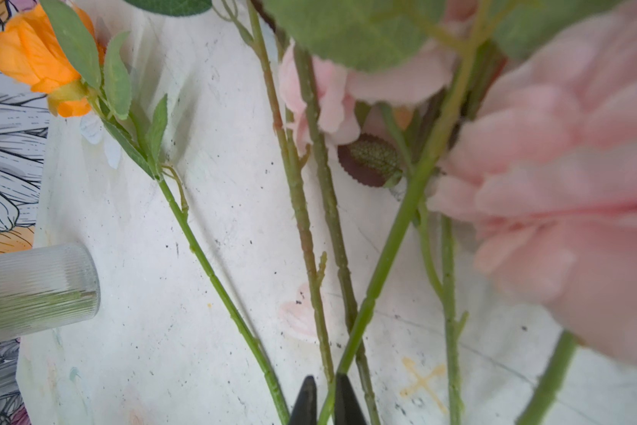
To pass between the orange flower at (25, 51) and the stem at (531, 417) without going around either, which side of the stem at (531, 417) should the fingers skim past, right or left? Answer in JSON. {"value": "left"}
If grasping right here misses the stem at (531, 417), was the gripper too far to the right or left in the camera view? Answer in JSON. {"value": "left"}
Assuming they are the same real size, which would fill less of this camera's frame, the stem at (531, 417) or the orange flower at (25, 51)? Answer in JSON. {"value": "the orange flower"}
If the two were slid sideways, each keeping its distance from the camera, until they overlapped in the picture, which of the orange flower at (25, 51) or the stem at (531, 417) would be on top? Answer in JSON. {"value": "the stem"}
Should a person facing the camera turn right to look at the orange flower at (25, 51)? Answer in JSON. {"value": "yes"}
